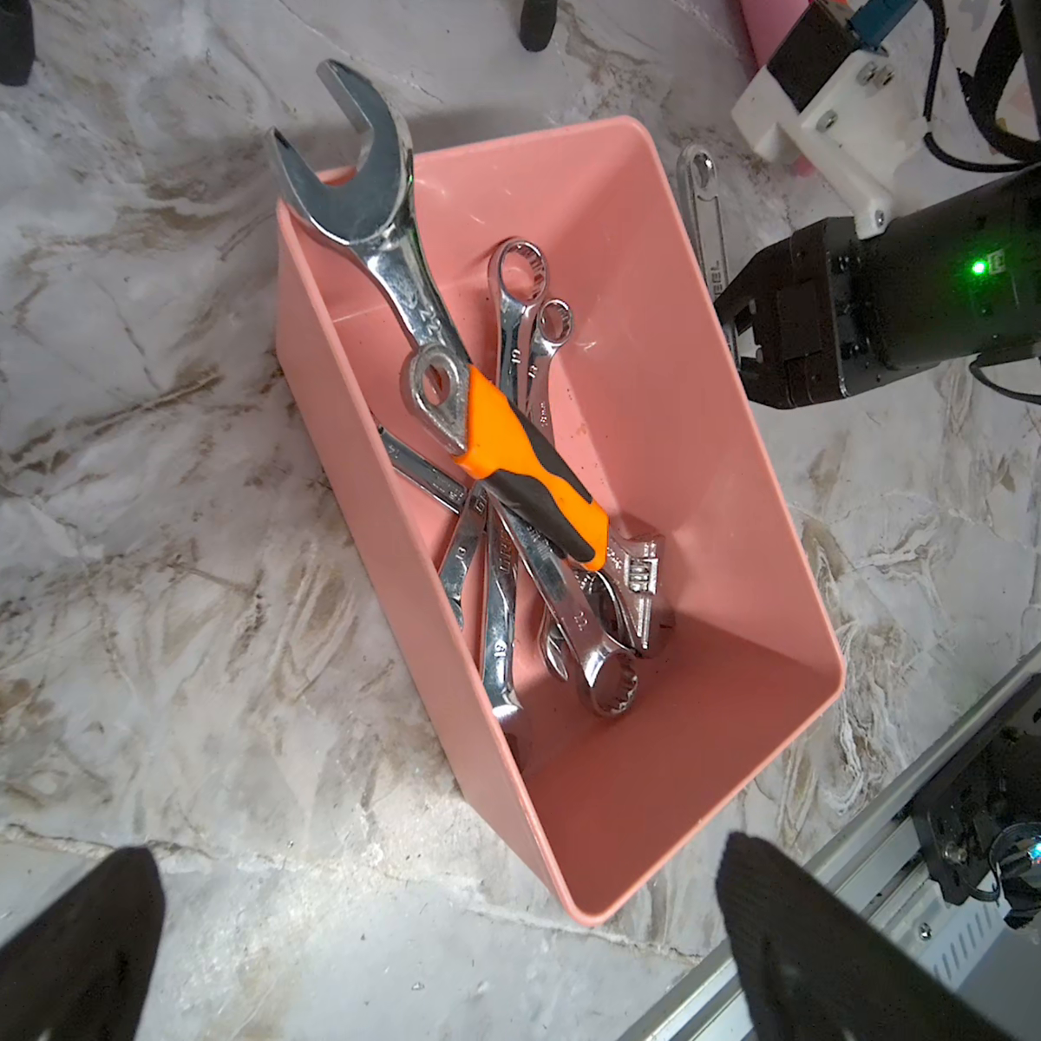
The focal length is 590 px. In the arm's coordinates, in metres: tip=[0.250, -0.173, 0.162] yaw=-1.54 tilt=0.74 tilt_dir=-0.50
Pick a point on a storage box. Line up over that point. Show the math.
Storage box: at (699, 504)
Going straight down, the gripper lands at: (285, 736)
Offset right in the image ≈ 0.172 m
Offset up in the image ≈ 0.090 m
Image right, in the arm's axes = (cos(yaw), sin(yaw)) = (cos(-1.54), sin(-1.54)) = (0.031, -1.000)
Image up, in the arm's axes = (-sin(yaw), cos(yaw)) = (1.000, 0.031)
Move = offset right × image right + offset up × image up = 0.172 × (0.031, -1.000) + 0.090 × (1.000, 0.031) = (0.095, -0.169) m
Target = tip + move = (0.250, -0.173) + (0.095, -0.169) = (0.345, -0.342) m
Length of the move = √(0.095² + (-0.169)²) = 0.194 m
Lined up before moving (within 0.02 m)? 0.194 ≥ 0.02, so no
